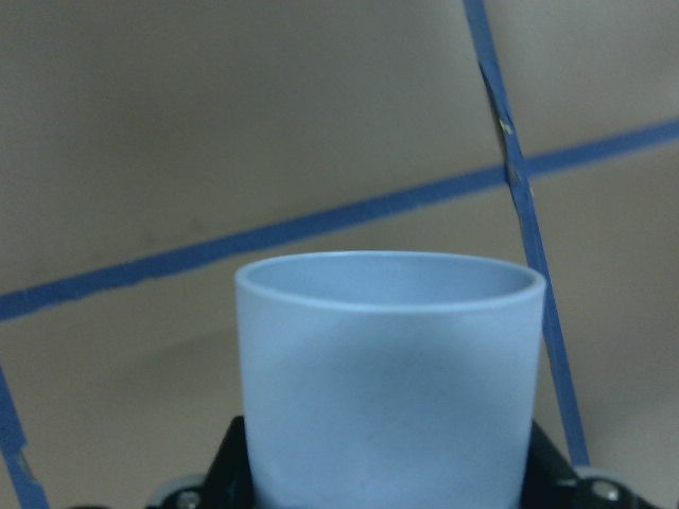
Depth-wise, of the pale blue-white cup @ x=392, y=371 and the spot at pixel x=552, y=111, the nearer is the pale blue-white cup @ x=392, y=371.
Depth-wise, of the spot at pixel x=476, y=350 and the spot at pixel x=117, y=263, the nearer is the spot at pixel x=476, y=350.
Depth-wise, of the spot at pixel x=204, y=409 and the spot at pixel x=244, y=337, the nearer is the spot at pixel x=244, y=337.
